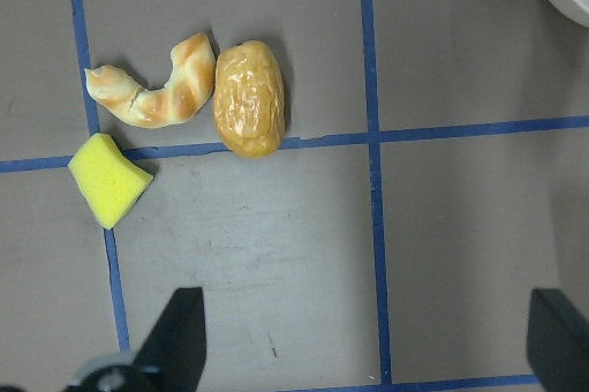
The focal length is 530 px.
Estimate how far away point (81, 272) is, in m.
0.47
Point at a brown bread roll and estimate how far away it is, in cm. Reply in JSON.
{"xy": [249, 98], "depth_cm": 39.6}
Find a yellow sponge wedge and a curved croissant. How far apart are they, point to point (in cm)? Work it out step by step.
Yellow sponge wedge: at (111, 179), depth ≈ 43.0 cm
Curved croissant: at (161, 107), depth ≈ 42.0 cm
Offset across the image ≈ 7.2 cm
Depth offset = 43.0 − 42.0 = 1.0 cm
Distance = √(offset across the image² + depth offset²) = √(7.2² + 1.0²) = 7.3 cm
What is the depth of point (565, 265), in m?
0.47
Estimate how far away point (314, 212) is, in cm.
46.3
